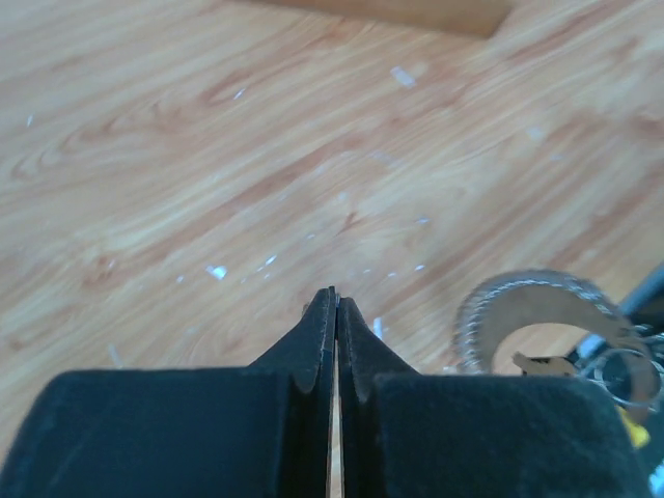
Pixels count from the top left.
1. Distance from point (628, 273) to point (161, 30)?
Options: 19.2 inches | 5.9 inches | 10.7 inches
19.2 inches
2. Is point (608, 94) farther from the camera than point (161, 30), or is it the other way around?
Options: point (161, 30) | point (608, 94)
point (608, 94)
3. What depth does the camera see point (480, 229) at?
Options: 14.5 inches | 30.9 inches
14.5 inches
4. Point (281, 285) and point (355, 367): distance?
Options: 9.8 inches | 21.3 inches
9.8 inches
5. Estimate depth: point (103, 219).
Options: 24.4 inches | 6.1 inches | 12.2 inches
12.2 inches
